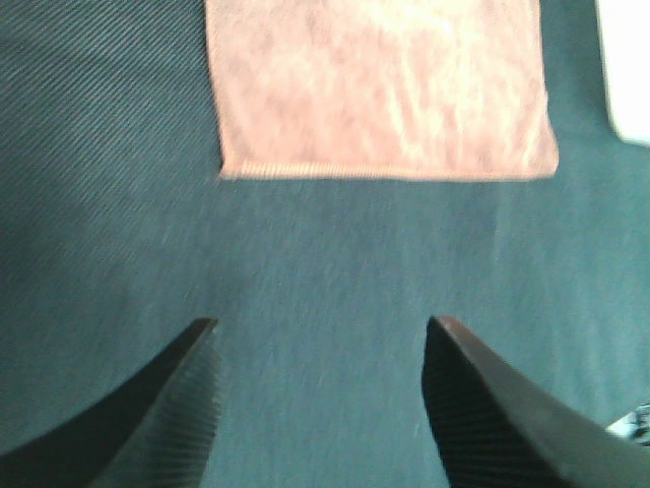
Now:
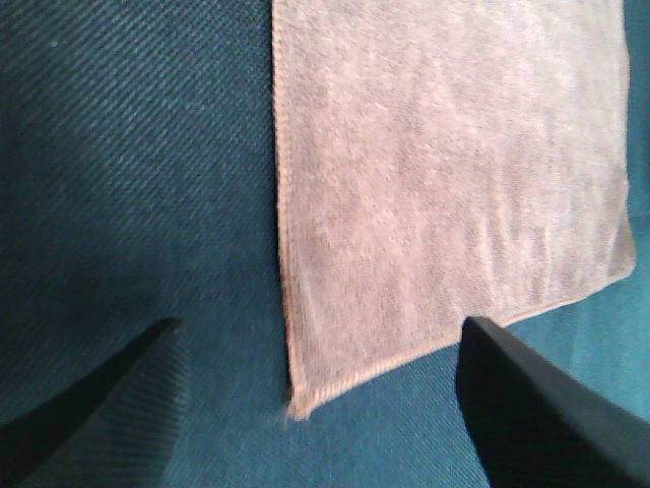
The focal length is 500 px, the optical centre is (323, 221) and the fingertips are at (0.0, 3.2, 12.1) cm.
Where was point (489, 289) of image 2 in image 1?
[399, 140]
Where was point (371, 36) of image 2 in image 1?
out of view
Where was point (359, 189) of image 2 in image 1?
[273, 33]
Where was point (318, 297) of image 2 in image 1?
[242, 101]
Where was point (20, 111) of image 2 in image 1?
out of view
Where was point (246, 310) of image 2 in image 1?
[186, 98]
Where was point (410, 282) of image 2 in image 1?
[323, 113]
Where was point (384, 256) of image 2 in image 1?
[298, 87]
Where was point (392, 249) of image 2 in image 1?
[305, 84]
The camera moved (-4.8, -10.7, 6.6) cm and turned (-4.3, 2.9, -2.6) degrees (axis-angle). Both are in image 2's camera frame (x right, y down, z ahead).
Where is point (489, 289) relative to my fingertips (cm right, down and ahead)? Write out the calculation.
Same point in image 1: (399, 140)
Lens distortion: small
With the camera's turn undone = (399, 140) rotated by (4.3, -2.9, 2.6) degrees = (379, 105)
Parallax in y = 105 - 289 = -184 px
Pixels from centre = 105 - 221 = -116 px
Depth = (focal length * move down - pixels from centre * move ahead) / parallax = (500 * (-10.7) - (-116) * 6.6) / (-184) = (-5350 - (-765.6)) / (-184) = -4584.4 / (-184) = 24.9 cm
Right of the camera = (x - centre x) * depth / focal length = (489 - 323) * 24.9 / 500 = 8.3 cm
Down from the camera = (y - centre y) * depth / focal length = (289 - 221) * 24.9 / 500 = 3.4 cm
From the fingertips = (right, down, depth) - fingertips = (8.3, 3.4, 24.9) - (0.0, 3.2, 12.1) = (8.3, 0.2, 12.8) cm
Between the fingers? no
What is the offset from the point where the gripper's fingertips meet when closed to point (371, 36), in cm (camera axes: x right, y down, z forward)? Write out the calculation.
Same point in image 1: out of view, so can't triangulate
Depth by eye ≈ 19.3 cm
Right of the camera = (x - centre x) * depth / focal length = (371 - 323) * 19.3 / 500 = 1.9 cm
Down from the camera = (y - centre y) * depth / focal length = (36 - 221) * 19.3 / 500 = -7.1 cm
From the fingertips = (right, down, depth) - fingertips = (1.9, -7.1, 19.3) - (0.0, 3.2, 12.1) = (1.9, -10.3, 7.2) cm
Between the fingers? no
